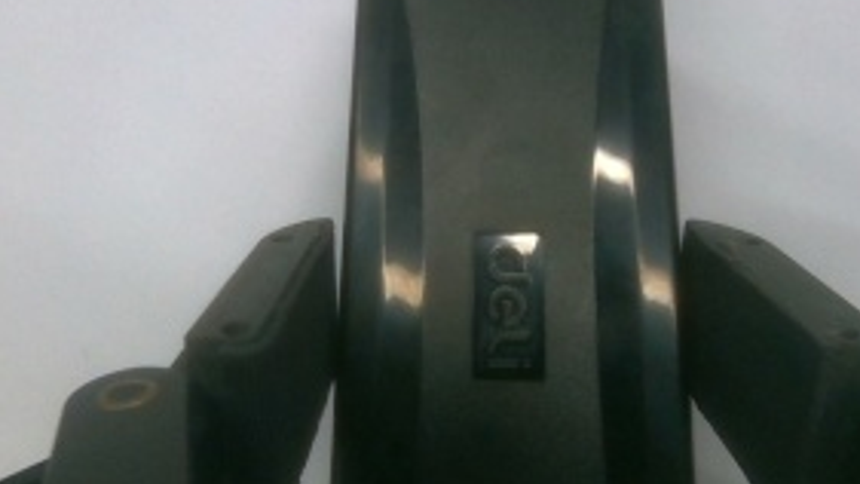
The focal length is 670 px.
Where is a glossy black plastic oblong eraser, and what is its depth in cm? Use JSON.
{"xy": [512, 436], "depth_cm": 8.0}
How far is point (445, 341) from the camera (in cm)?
8.2
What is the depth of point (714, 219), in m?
0.129
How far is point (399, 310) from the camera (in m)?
0.086
